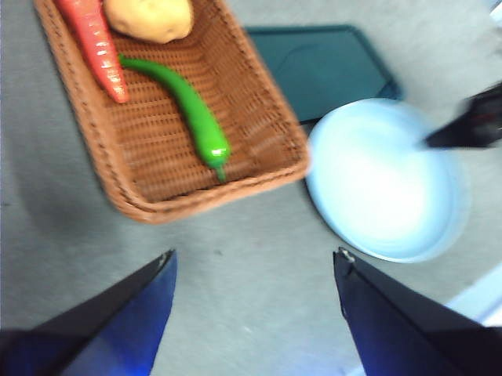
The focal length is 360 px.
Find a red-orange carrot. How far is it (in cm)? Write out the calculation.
Location: (95, 43)
Opposite edges: (83, 54), (112, 39)
Span in pixels = √((112 − 83)² + (54 − 39)²) = 33 px
Actual span ≈ 3.1 cm
Depth = focal length × actual span ÷ span in pixels = 360 × 3.1 ÷ 33 = 33.8 cm
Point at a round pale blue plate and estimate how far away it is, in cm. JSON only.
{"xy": [384, 184], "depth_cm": 45.9}
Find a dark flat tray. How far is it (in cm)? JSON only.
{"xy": [321, 66], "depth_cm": 51.8}
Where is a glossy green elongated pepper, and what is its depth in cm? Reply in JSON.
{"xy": [189, 113], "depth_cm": 35.3}
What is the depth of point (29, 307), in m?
0.27
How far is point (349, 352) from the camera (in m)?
0.34
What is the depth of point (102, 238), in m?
0.31
